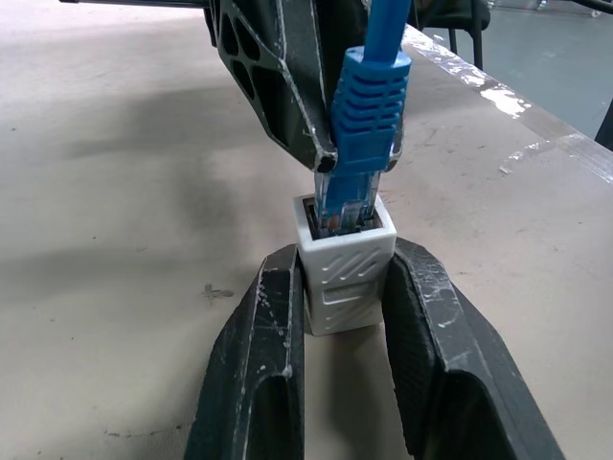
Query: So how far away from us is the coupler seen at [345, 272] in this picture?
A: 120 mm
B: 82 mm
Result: B
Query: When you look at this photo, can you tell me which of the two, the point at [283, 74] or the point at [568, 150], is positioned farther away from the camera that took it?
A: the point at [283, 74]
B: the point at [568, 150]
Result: B
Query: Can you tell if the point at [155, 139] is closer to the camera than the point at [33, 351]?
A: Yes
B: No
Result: B
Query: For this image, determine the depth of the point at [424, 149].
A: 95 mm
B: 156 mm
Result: B
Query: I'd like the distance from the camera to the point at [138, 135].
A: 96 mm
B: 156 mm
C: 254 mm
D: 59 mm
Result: B
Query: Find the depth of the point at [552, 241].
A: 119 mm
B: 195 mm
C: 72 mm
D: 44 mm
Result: A
